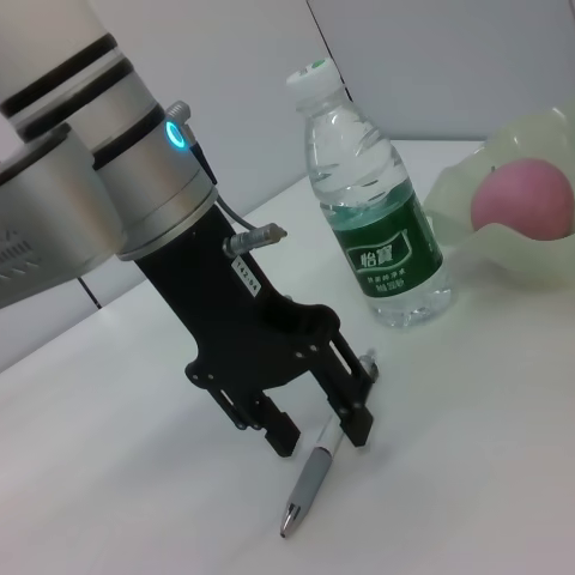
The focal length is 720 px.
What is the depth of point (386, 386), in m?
0.444
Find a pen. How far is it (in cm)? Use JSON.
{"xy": [314, 472], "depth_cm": 38.9}
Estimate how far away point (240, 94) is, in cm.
87.4
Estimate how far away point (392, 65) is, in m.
0.809
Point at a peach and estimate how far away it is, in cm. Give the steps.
Position in the image: (524, 201)
Endpoints: (478, 189), (574, 205)
Apparent size = √((574 − 478)² + (205 − 189)²) = 97 px
True size ≈ 6.1 cm
Distance from the camera = focal length × true size / apparent size = 720 × 6.1 / 97 = 45.3 cm
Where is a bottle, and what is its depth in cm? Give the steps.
Position in the image: (374, 211)
Endpoints: (309, 66), (422, 321)
Apparent size = √((422 − 309)² + (321 − 66)²) = 279 px
True size ≈ 17.9 cm
Distance from the camera = focal length × true size / apparent size = 720 × 17.9 / 279 = 46.2 cm
